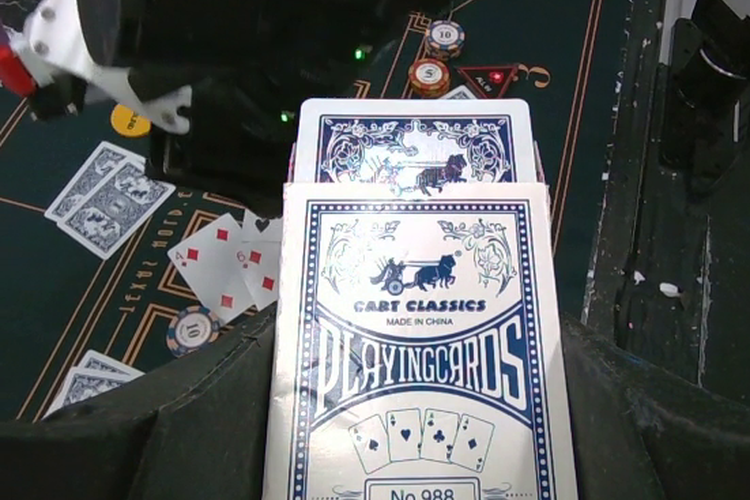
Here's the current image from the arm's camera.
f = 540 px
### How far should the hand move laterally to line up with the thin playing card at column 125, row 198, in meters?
left: 0.27

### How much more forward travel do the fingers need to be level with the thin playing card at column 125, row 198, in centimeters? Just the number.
26

